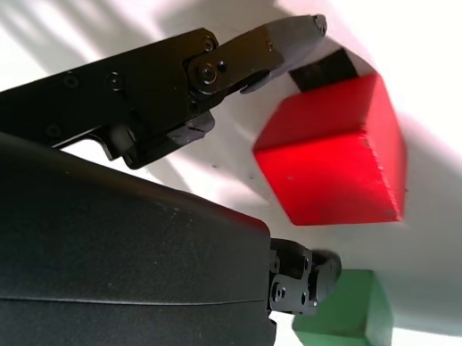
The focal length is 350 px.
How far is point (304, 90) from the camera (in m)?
0.17
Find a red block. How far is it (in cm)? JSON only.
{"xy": [329, 152], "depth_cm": 12.7}
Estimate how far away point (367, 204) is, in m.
0.14
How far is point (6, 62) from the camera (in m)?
0.25
